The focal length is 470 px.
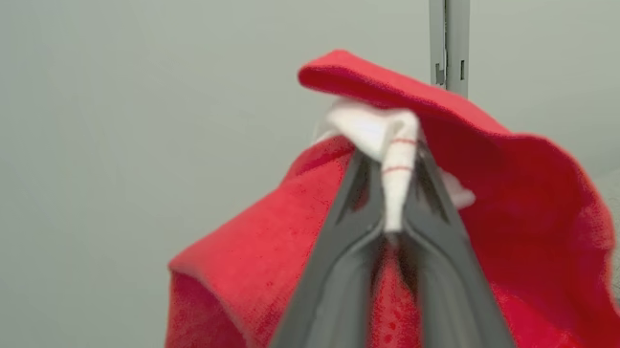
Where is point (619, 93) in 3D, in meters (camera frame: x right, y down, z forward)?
(0.706, -0.182, 0.963)

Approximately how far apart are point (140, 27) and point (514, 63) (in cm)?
62.7

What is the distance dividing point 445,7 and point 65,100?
554mm

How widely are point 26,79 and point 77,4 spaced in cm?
9.8

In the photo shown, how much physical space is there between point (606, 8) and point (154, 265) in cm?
94.8

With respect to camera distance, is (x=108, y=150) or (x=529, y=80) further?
(x=529, y=80)

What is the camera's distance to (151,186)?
627mm

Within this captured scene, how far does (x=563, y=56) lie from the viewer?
851 mm

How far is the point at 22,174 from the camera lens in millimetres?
563

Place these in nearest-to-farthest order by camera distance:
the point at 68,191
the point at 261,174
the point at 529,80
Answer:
the point at 68,191
the point at 261,174
the point at 529,80

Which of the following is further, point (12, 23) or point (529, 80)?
point (529, 80)

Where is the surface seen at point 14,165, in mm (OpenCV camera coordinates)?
(-323, -11, 557)

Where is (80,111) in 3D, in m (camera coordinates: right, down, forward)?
(-0.258, -0.073, 0.562)

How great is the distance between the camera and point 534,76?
2.748 feet

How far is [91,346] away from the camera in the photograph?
2.198ft

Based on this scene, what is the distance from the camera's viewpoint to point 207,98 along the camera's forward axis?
2.012 ft

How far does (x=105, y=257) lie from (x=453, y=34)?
1.988ft

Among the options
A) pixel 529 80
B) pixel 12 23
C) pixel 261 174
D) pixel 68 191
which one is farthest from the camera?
pixel 529 80

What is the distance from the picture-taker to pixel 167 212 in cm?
64.7

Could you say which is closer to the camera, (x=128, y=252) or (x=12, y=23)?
(x=12, y=23)

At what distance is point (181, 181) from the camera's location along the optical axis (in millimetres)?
640

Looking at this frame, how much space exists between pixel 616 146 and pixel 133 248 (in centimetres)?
104.6

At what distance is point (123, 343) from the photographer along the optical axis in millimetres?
687
